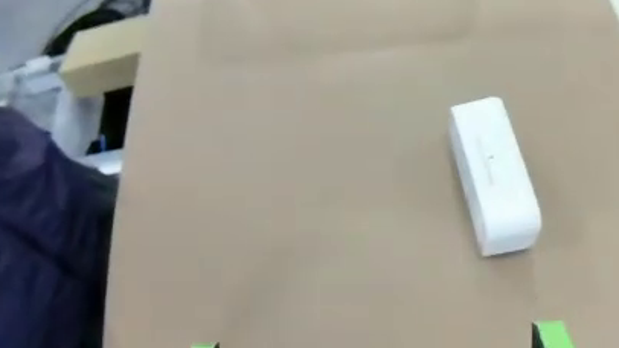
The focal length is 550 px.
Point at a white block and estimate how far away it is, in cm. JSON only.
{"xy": [506, 217], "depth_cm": 44.3}
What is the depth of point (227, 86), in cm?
60.8
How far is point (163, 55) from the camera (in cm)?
63.7
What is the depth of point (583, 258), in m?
0.493
